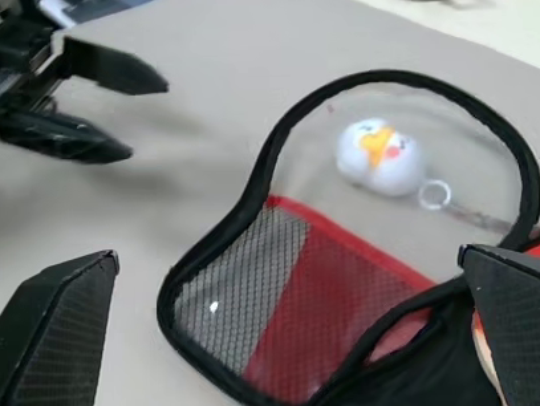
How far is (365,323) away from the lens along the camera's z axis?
288mm

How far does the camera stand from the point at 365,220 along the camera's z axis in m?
0.360

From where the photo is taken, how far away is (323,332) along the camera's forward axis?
11.30 inches

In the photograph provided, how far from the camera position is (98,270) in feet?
0.302

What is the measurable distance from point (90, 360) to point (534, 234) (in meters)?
0.309

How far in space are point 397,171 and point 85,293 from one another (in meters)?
0.300

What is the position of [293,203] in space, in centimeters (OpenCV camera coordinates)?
(1.5, 0.1, 33.7)

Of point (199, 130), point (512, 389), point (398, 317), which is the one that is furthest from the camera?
point (199, 130)

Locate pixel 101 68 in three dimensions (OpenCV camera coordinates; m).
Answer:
(-0.111, -0.089, 0.341)

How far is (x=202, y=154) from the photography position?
409 mm

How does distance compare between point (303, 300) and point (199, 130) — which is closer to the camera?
point (303, 300)

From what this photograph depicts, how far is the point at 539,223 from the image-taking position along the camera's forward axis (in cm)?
35.3

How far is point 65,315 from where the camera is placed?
2.94 inches

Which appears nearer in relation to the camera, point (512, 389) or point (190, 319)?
point (512, 389)

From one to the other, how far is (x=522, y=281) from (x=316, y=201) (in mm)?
290

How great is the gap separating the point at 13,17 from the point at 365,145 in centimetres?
23.7

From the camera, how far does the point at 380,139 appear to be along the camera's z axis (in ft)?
1.194

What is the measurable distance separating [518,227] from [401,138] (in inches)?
3.67

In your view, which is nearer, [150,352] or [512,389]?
[512,389]

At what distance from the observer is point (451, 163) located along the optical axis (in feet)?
1.309

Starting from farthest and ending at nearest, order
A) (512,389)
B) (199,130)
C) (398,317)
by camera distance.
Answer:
(199,130) → (398,317) → (512,389)

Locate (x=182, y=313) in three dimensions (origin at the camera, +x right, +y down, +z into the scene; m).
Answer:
(-0.051, 0.065, 0.301)
